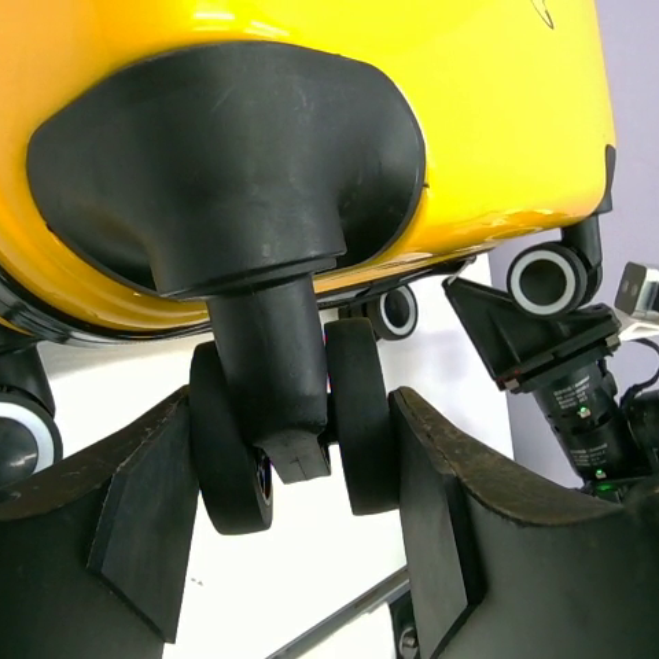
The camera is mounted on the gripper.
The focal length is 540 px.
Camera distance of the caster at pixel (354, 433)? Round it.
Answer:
I'd say 12 centimeters.
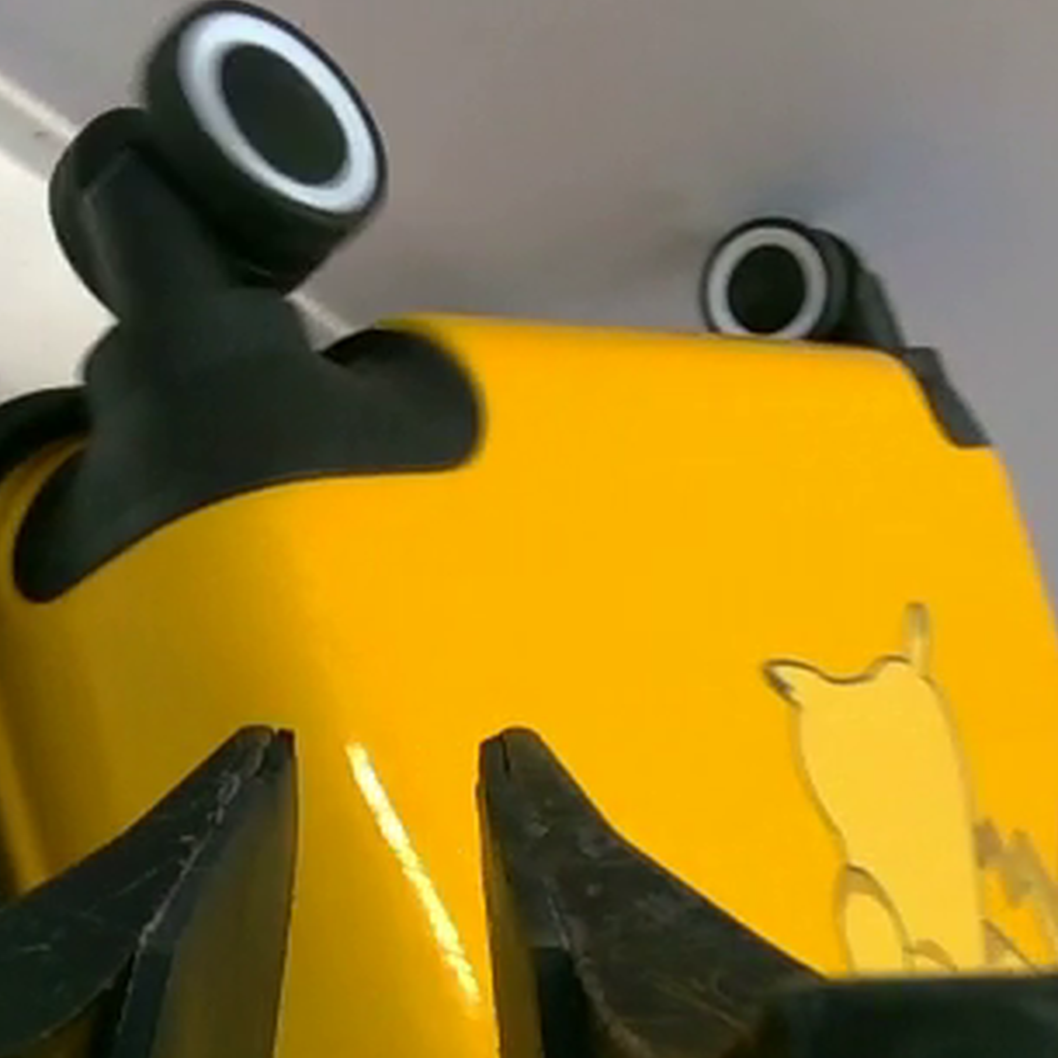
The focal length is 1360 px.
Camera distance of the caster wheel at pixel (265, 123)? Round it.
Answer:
I'd say 26 centimeters.
